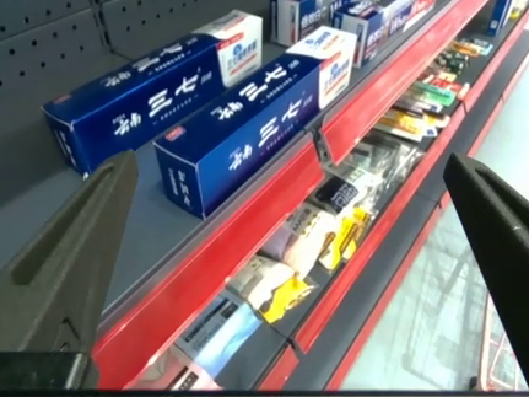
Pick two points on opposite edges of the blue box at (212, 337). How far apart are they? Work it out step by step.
True span ≈ 11.7 cm
Endpoints: (194, 360), (244, 301)
Span in the image = √((244 − 194)² + (360 − 301)²) = 77 px
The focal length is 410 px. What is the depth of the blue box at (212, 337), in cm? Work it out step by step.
Distance from the camera = focal length × true span ÷ span in the image = 410 × 11.7 ÷ 77 = 62.3 cm
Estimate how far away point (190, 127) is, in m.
0.287
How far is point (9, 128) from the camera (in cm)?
40.6
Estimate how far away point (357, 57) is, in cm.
44.8
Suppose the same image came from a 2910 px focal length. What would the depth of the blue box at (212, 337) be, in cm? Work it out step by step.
Distance from the camera = focal length × true span ÷ span in the image = 2910 × 11.7 ÷ 77 = 442.2 cm
